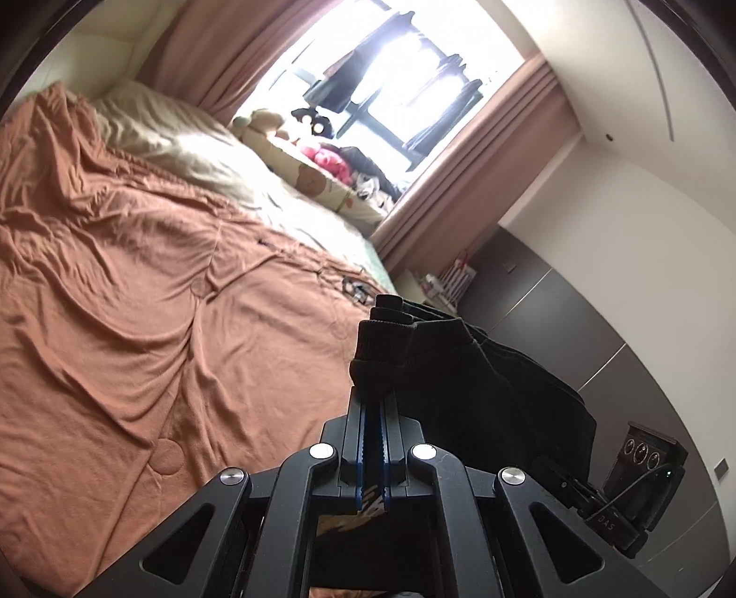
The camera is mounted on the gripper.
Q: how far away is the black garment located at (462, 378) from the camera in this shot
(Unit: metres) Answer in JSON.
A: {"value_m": 0.14}
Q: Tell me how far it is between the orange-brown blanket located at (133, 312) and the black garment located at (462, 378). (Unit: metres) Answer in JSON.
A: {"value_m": 0.53}
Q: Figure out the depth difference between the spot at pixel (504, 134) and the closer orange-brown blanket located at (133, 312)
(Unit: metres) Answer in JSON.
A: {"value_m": 1.08}
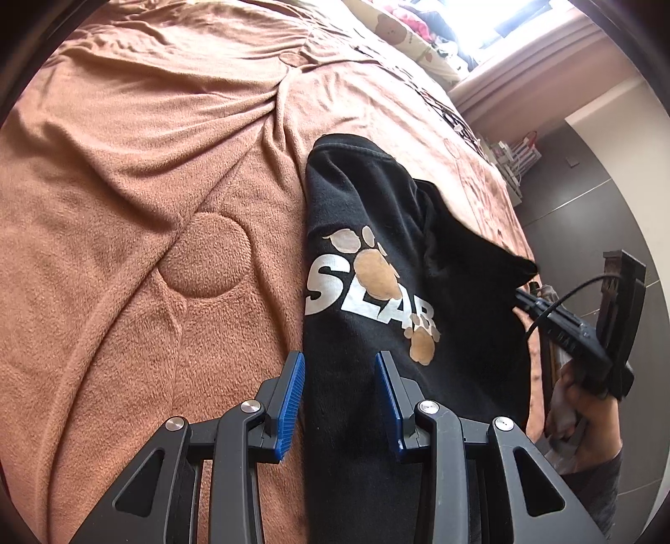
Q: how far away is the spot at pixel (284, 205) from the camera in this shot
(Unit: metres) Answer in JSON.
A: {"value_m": 0.17}
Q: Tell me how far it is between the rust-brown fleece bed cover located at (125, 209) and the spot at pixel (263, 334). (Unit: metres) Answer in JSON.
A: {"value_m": 0.11}
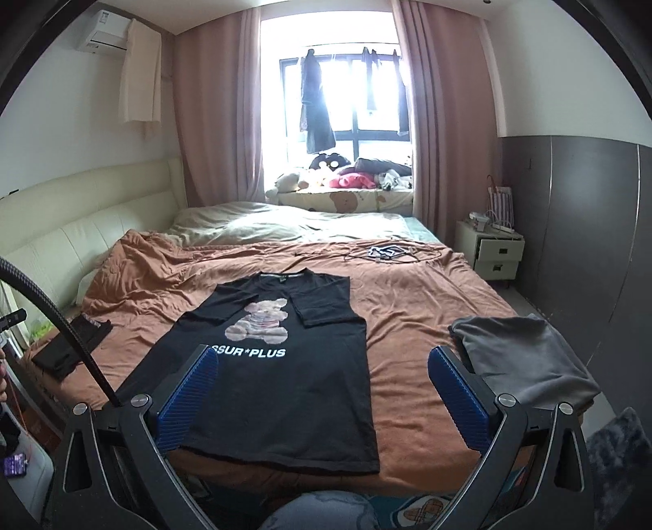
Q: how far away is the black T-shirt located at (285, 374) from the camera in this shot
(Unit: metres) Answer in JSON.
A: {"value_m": 0.38}
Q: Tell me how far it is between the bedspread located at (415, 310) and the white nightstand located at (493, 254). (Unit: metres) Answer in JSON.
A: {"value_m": 1.37}
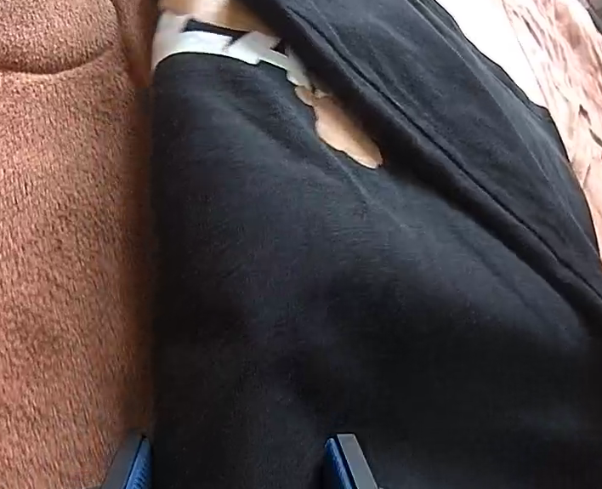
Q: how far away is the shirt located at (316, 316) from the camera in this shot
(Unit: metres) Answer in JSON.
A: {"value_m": 0.13}
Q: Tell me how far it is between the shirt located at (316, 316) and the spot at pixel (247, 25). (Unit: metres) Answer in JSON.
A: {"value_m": 0.10}
